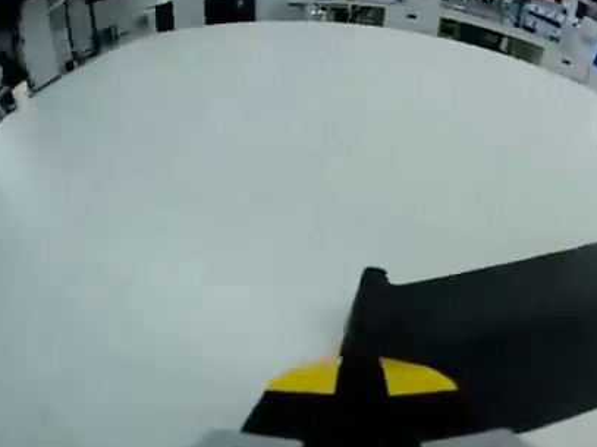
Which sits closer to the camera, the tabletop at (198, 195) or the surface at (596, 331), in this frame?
The surface at (596, 331) is in front.
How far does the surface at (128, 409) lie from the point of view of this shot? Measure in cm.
Estimated at 12.4cm.
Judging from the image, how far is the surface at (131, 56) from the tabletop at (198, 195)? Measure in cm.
roughly 93.5cm
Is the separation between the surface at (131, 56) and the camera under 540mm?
No
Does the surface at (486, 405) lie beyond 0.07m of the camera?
Yes
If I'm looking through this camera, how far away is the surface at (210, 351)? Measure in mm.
Depth: 149mm.
